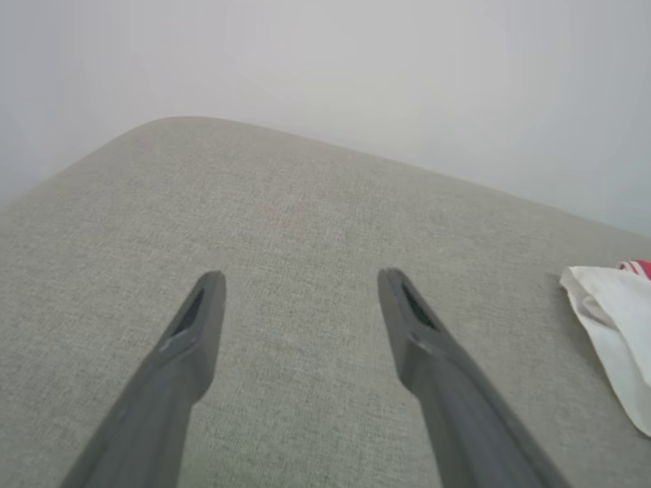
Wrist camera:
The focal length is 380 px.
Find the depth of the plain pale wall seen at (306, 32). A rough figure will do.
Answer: 0.51 m.
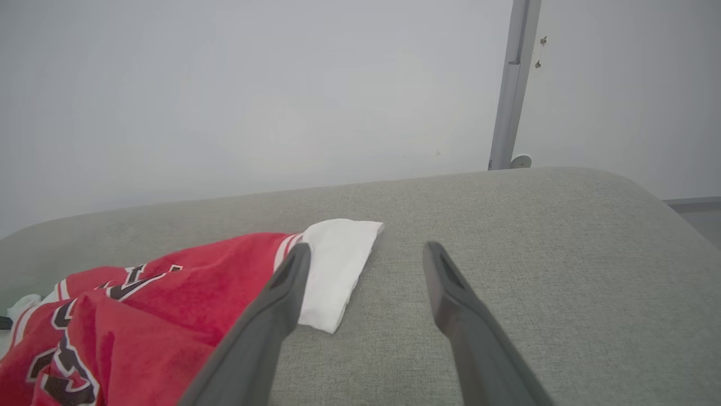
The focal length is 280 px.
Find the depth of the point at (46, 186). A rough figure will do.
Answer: 0.62 m.
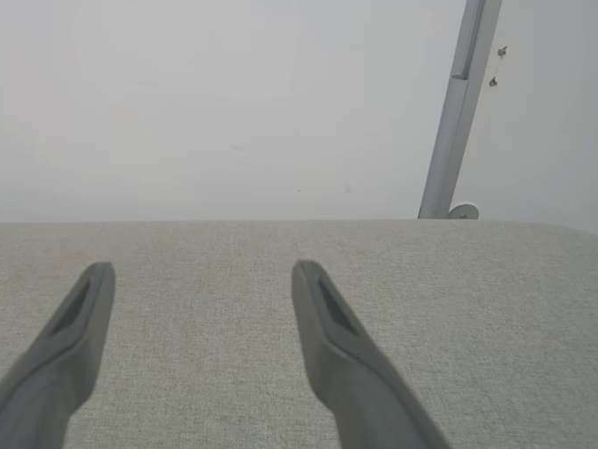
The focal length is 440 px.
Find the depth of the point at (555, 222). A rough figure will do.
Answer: 0.75 m.
